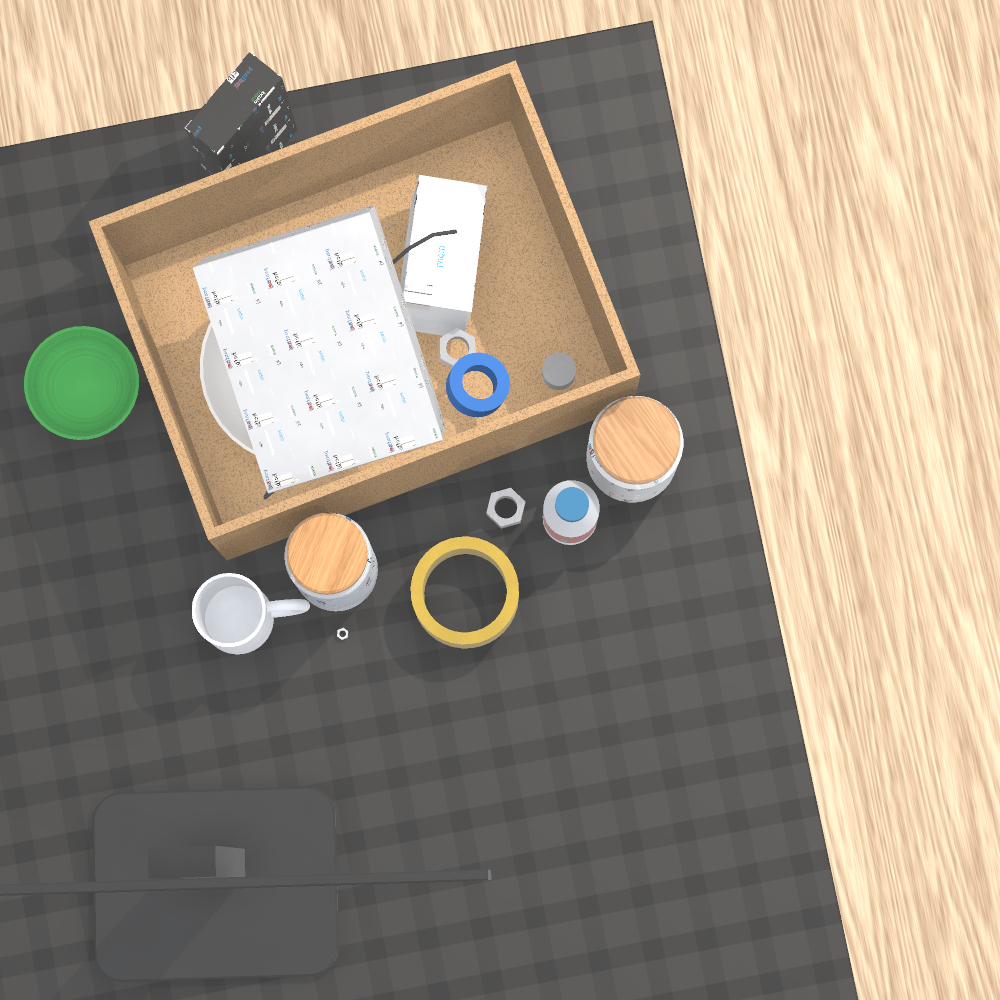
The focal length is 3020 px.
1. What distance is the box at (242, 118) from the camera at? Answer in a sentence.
The camera is separated from the box at (242, 118) by 2.64 metres.
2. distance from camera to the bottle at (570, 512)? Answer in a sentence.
The bottle at (570, 512) lies at roughly 2.67 metres from the camera.
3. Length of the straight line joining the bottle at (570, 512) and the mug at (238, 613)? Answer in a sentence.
A straight line from the bottle at (570, 512) to the mug at (238, 613) would be 0.33 metres long.
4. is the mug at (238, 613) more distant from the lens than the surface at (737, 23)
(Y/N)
N.
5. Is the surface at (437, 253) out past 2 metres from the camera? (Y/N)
Y.
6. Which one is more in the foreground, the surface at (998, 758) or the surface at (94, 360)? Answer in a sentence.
Of the surface at (998, 758) and the surface at (94, 360), the shallower in depth is the surface at (94, 360).
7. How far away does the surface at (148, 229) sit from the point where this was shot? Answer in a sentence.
The surface at (148, 229) is at a depth of 2.71 metres.
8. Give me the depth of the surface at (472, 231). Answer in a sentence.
The surface at (472, 231) sits 2.73 metres from the camera.
